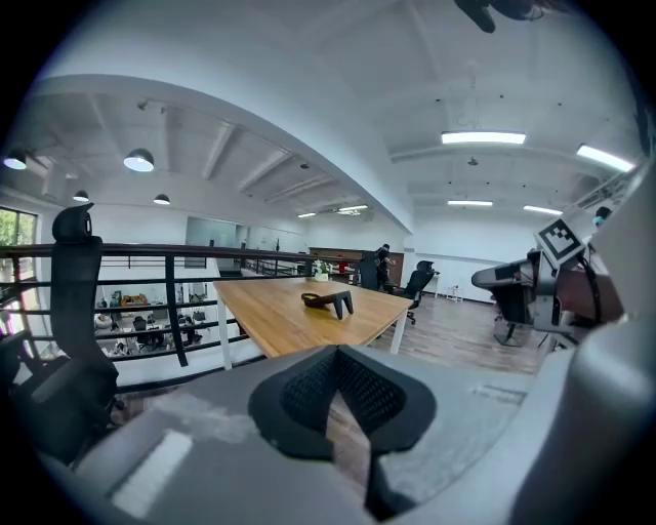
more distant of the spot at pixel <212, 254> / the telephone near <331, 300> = The spot at pixel <212, 254>
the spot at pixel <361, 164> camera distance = 2.16 m
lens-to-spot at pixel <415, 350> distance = 1.58 m
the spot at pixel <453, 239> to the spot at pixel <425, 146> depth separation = 1.77 m
